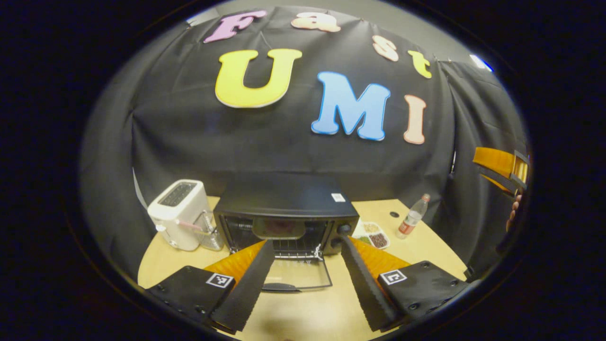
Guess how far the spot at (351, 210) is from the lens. 33.0 cm
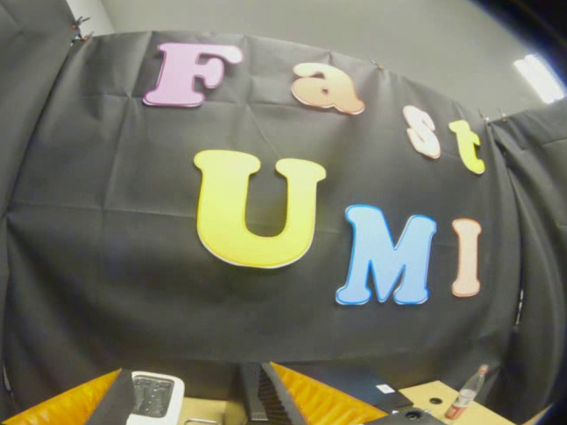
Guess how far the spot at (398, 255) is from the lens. 79.9 cm
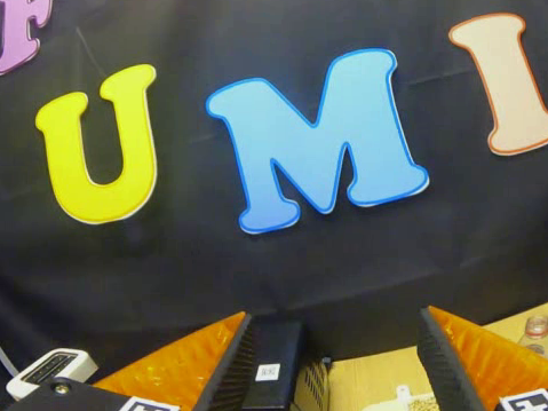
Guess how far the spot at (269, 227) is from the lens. 64.5 cm
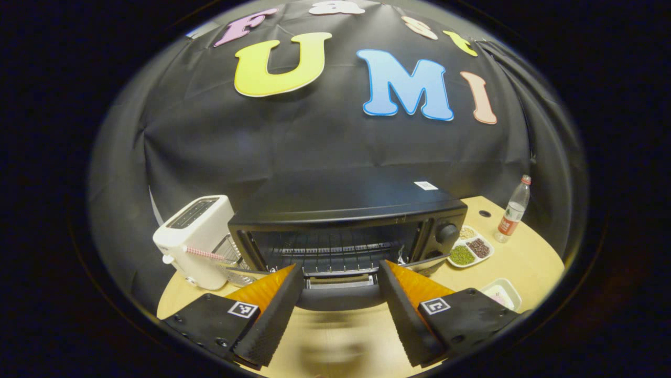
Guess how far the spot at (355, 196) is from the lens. 23.8 cm
